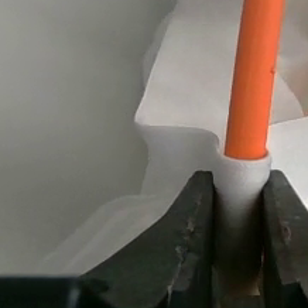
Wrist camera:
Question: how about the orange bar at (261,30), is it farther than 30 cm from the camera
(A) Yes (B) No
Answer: B

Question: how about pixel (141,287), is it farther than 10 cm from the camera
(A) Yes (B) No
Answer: B

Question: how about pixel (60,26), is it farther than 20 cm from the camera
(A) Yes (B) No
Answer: A

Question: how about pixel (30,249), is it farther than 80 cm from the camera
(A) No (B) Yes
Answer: A

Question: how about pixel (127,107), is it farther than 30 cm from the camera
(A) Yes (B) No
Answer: A

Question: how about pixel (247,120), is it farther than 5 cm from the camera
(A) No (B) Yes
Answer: B

